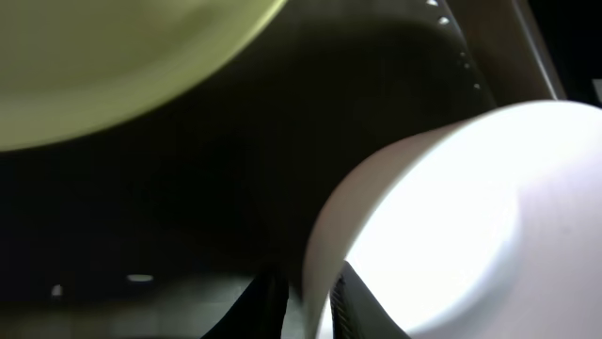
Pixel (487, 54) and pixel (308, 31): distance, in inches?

The distance is about 2.8in.

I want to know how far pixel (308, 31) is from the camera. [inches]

About 3.8in.

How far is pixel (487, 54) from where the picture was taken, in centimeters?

Close to 11.5cm.

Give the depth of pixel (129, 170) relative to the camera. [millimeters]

I'd say 92mm.

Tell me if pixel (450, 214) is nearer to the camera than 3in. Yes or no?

No

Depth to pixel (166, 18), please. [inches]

3.4in, roughly.

